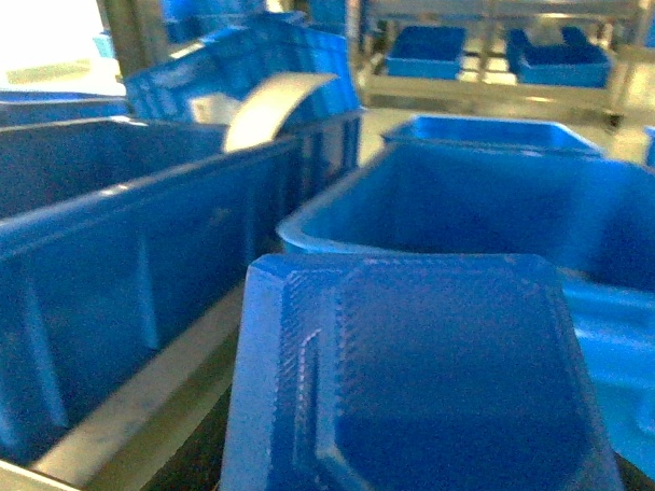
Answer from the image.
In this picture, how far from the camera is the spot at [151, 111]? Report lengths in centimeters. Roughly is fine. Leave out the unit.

77

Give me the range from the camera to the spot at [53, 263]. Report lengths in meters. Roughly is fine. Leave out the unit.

0.29

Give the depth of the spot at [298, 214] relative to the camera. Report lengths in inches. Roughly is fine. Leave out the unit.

12

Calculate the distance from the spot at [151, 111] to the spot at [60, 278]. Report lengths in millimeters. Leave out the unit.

557

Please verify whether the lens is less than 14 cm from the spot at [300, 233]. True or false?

False.

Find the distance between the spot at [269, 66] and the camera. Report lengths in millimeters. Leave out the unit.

679

